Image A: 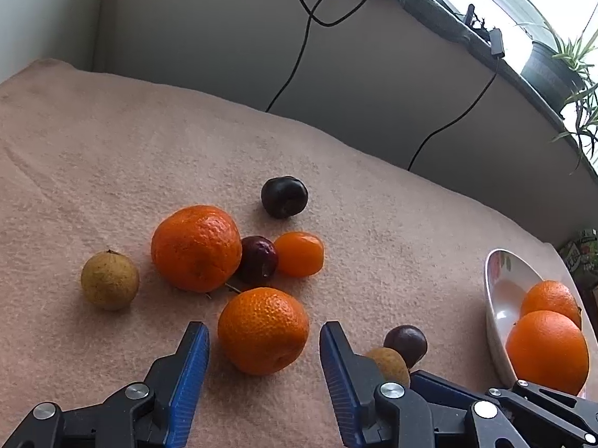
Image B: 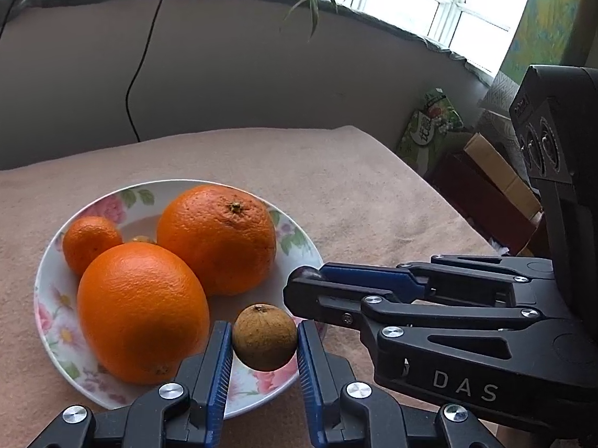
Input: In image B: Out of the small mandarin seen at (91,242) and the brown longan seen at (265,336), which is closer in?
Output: Closer: the brown longan
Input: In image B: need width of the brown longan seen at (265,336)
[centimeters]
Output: It's about 2.4 cm across.
